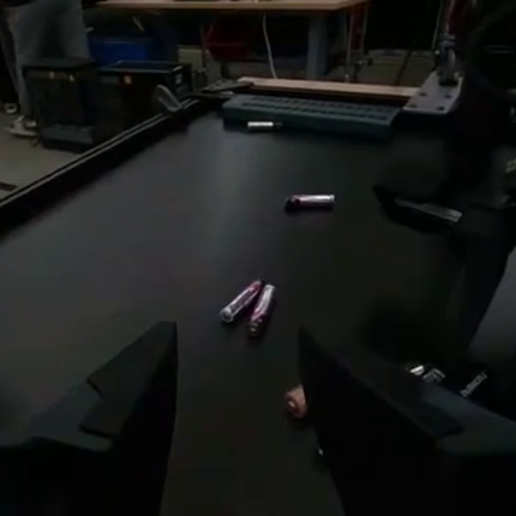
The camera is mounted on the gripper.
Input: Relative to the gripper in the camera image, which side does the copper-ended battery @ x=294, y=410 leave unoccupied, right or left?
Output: Left.
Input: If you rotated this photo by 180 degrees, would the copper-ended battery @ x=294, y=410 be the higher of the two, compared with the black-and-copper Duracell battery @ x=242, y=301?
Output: Yes.
